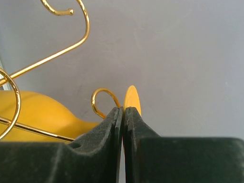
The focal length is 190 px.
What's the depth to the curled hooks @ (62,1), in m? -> Approx. 0.324 m.
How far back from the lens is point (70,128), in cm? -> Approx. 18.7 cm.
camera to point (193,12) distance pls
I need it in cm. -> Approx. 22.0 cm.
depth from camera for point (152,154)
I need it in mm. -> Approx. 32 mm.
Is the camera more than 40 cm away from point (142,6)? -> No.
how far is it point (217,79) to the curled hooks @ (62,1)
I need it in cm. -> Approx. 28.0 cm.
